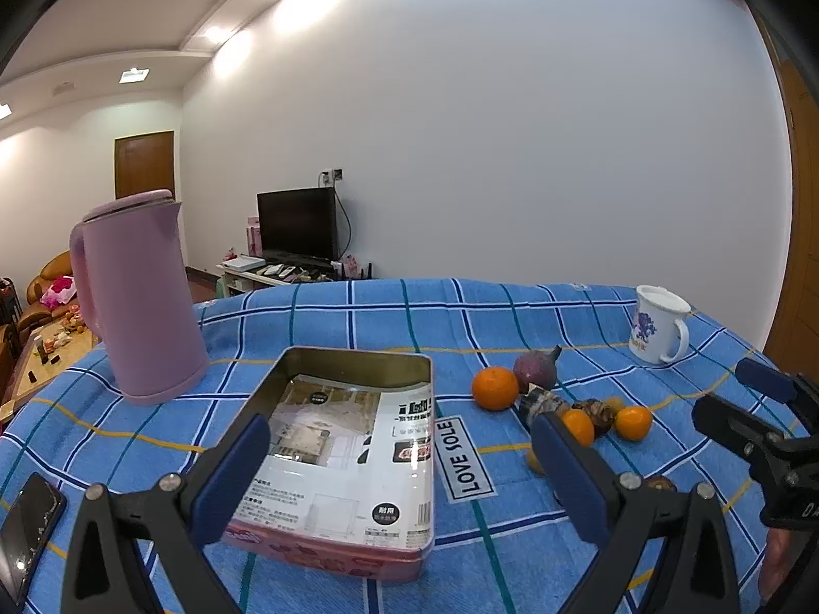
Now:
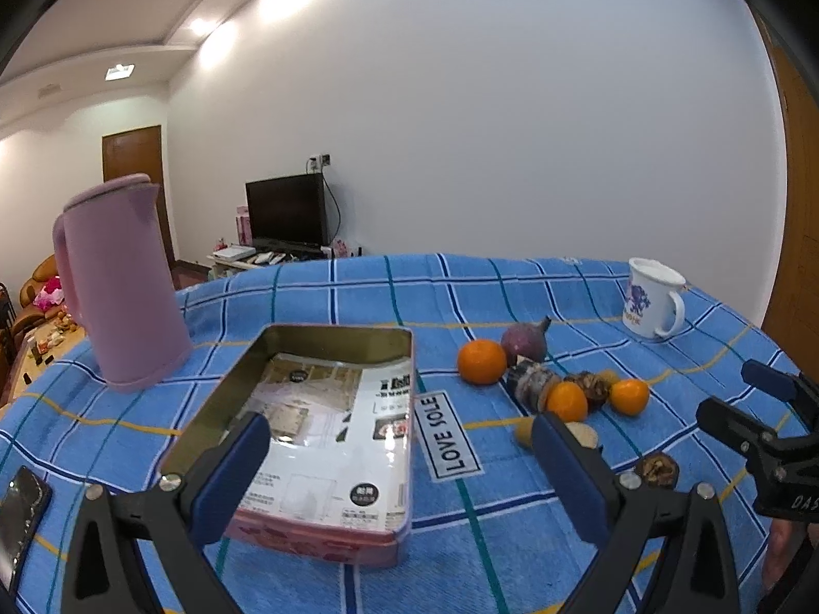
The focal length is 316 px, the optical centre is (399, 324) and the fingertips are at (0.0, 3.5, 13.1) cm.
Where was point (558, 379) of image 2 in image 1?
[567, 406]
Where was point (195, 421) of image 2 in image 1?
[220, 440]
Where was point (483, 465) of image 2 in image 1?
[496, 487]
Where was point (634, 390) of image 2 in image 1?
[638, 417]
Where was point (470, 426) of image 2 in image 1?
[484, 450]
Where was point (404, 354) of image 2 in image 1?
[422, 380]
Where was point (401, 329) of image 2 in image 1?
[420, 356]
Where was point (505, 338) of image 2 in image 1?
[518, 365]
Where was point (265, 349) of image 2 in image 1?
[286, 370]
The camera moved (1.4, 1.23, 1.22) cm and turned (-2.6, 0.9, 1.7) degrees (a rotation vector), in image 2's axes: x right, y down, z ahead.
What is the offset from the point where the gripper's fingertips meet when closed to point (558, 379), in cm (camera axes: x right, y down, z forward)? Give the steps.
Match in image 1: (567, 406)
Lens distortion: too large to triangulate
Estimated depth ≈ 24.1 cm
Right of the camera ≈ 13.5 cm
Down from the camera ≈ 4.7 cm
From the fingertips = (right, down, depth) − fingertips = (13.5, 4.7, 24.1) − (0.0, 3.5, 13.1) = (13.5, 1.2, 11.0) cm
Would closing now pinch that exact spot? no
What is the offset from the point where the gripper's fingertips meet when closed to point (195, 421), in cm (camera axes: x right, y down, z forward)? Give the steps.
Match in image 1: (220, 440)
Lens distortion: too large to triangulate
Estimated depth ≈ 17.4 cm
Right of the camera ≈ -13.9 cm
Down from the camera ≈ 6.6 cm
From the fingertips = (right, down, depth) − fingertips = (-13.9, 6.6, 17.4) − (0.0, 3.5, 13.1) = (-13.9, 3.1, 4.3) cm
Would closing now pinch that exact spot? no
